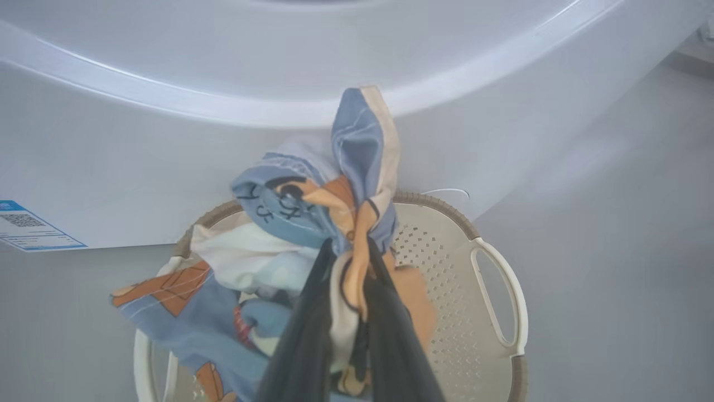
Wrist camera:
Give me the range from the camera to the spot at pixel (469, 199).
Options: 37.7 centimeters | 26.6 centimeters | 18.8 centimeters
37.7 centimeters
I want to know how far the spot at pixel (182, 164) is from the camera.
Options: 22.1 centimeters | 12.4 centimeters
22.1 centimeters
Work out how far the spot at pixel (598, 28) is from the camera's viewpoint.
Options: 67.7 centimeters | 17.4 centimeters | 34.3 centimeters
17.4 centimeters
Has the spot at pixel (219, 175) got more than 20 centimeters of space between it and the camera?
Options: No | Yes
Yes
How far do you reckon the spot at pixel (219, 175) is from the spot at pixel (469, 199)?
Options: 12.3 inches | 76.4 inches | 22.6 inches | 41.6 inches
12.3 inches
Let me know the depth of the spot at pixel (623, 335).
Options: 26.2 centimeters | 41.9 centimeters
41.9 centimeters
